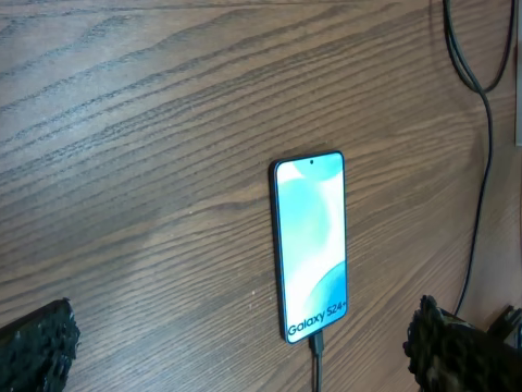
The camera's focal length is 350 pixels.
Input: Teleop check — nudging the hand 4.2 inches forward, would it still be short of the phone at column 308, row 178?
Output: yes
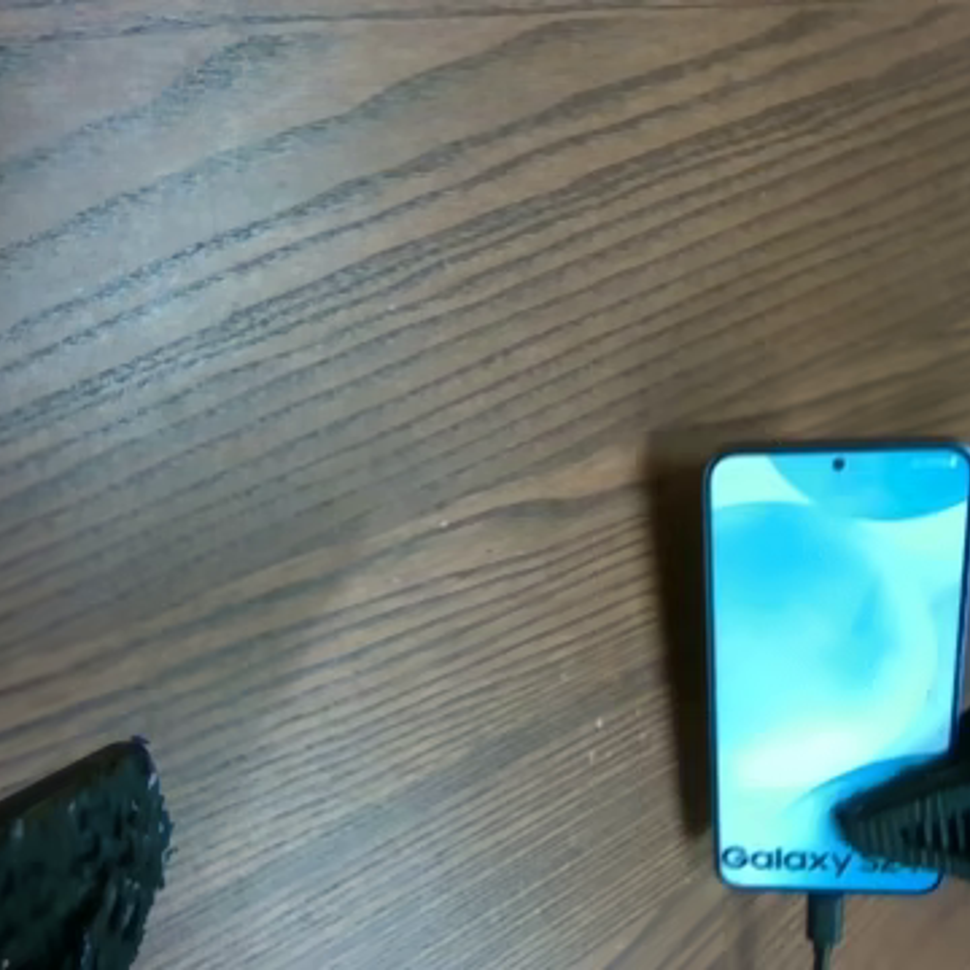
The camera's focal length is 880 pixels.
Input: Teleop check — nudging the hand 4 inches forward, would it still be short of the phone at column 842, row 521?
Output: yes
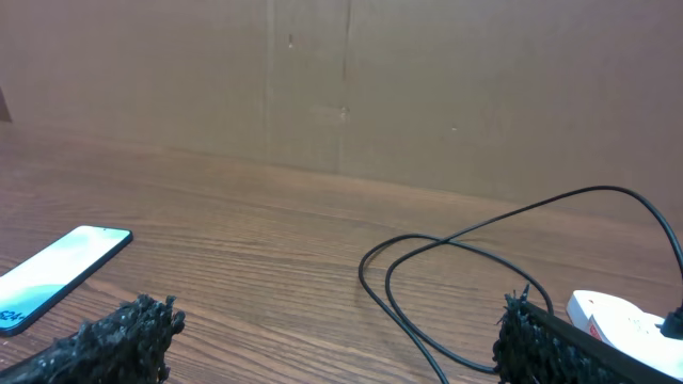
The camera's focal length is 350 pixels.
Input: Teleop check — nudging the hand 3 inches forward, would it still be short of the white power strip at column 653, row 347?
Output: yes
